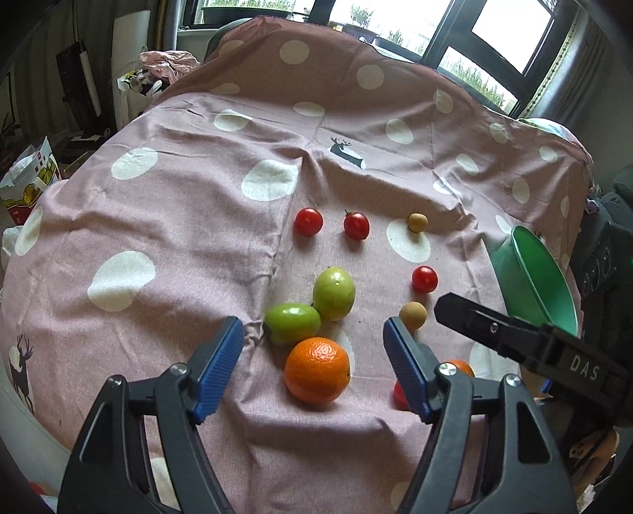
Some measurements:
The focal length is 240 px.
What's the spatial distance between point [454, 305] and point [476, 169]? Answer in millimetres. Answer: 545
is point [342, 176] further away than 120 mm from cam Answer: Yes.
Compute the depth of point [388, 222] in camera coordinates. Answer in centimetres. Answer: 30.0
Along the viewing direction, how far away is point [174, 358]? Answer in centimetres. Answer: 14.2
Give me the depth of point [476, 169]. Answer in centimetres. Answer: 47.6
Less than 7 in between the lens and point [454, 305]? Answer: Yes.
